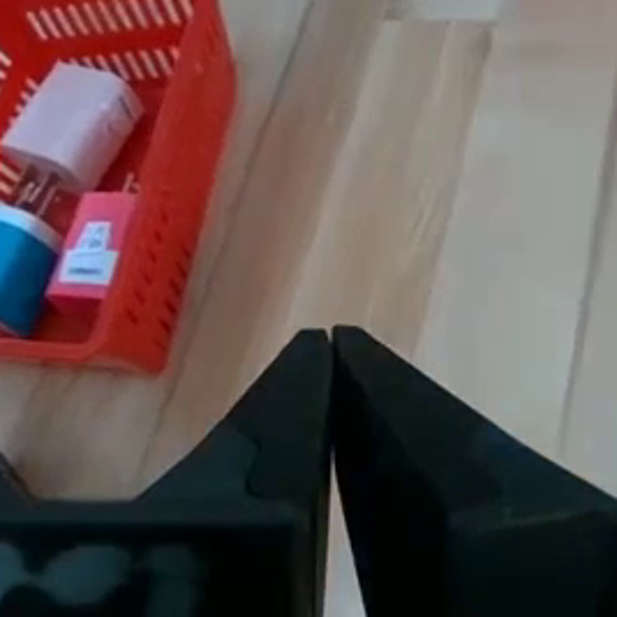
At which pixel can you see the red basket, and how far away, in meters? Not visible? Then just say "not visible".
x=42, y=181, 0.289 m

